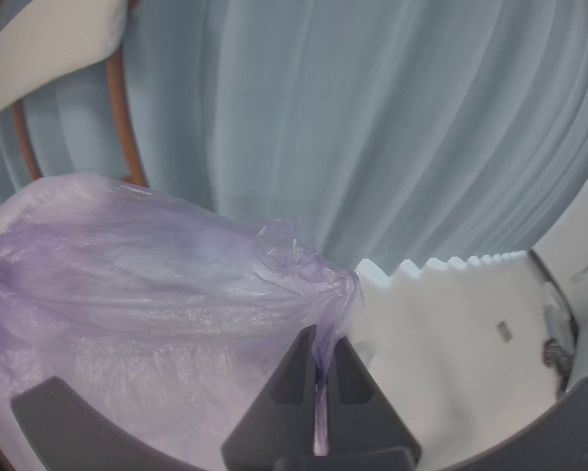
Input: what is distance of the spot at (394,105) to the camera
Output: Approximately 29.7 cm.
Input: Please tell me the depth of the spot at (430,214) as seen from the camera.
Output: Approximately 48.0 cm.
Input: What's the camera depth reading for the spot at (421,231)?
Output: Approximately 52.1 cm.
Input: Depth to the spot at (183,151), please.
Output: Approximately 31.2 cm.
